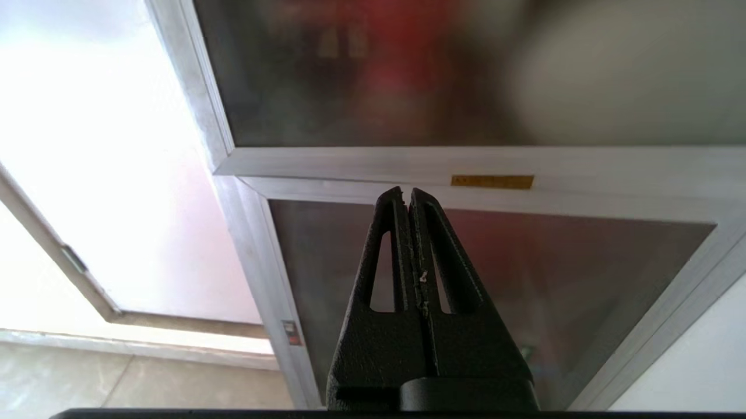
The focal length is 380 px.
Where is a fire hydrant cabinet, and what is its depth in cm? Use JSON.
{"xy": [524, 159], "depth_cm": 39.9}
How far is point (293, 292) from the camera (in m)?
0.618
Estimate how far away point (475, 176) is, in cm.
42.2
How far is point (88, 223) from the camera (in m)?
0.892
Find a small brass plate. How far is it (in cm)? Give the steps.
Pixel: (493, 181)
Endpoints: (451, 182), (532, 182)
Span in pixels = 532 - 451 = 81 px
Physical span ≈ 8.8 cm
Depth = focal length · physical span / span in pixels = 380 · 8.8 / 81 = 41.3 cm
